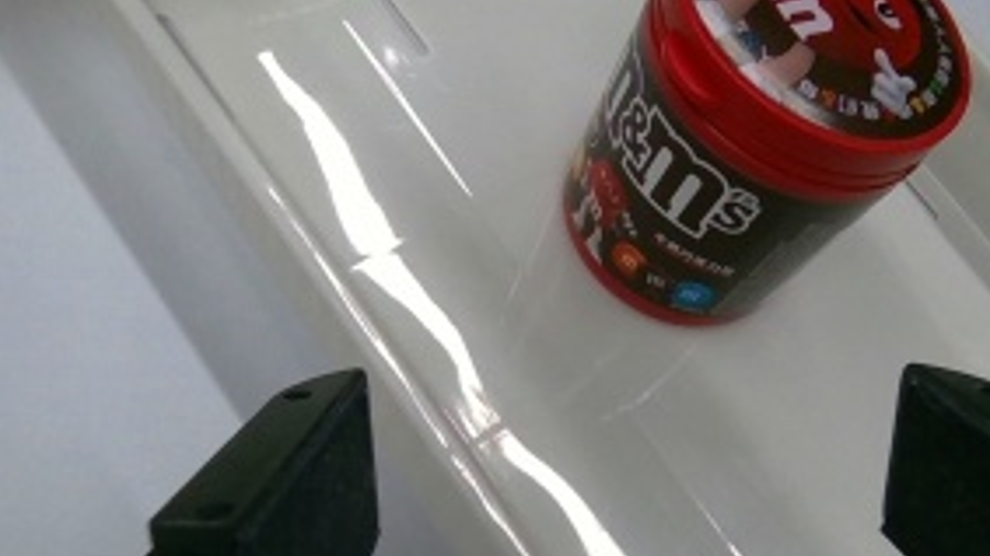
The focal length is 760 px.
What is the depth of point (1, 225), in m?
0.159
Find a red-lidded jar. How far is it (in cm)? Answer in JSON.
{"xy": [788, 89], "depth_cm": 13.9}
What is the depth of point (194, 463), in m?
0.154
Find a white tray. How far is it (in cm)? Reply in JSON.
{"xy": [645, 456], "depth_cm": 18.4}
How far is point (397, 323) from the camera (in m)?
0.177
